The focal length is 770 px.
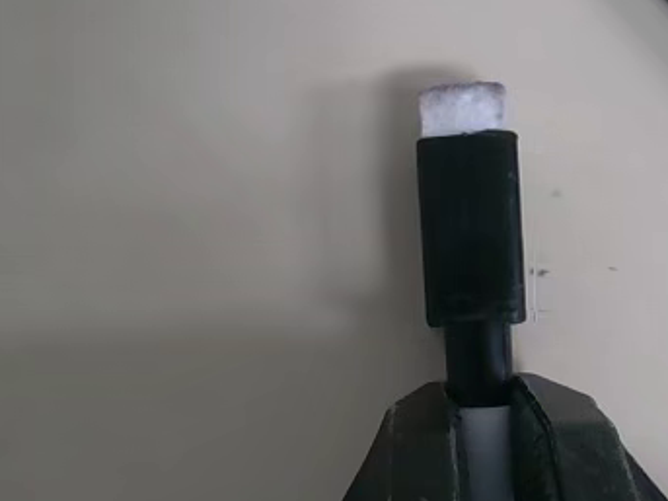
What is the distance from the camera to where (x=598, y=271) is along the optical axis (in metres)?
0.10

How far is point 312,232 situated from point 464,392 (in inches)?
1.17

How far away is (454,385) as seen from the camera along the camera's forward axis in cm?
9.1

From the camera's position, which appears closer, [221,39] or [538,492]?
[538,492]

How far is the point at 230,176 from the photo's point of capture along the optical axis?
0.11 m

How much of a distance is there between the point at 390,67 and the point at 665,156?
1.54 inches

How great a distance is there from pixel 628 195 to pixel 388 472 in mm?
53

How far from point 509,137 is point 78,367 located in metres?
0.06

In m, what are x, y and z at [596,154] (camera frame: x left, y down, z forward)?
(-0.035, -0.013, 0.102)

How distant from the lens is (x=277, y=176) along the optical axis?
0.10 metres

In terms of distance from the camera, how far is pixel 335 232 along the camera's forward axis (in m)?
0.10

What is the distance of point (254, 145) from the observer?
106 mm

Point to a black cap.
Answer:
(472, 225)

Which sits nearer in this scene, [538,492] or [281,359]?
[538,492]

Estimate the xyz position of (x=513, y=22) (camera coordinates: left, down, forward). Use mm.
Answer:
(-24, -31, 105)

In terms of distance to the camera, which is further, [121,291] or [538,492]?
[121,291]

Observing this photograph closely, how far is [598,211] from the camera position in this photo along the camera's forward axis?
10.1 cm

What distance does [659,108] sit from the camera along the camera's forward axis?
0.10 meters
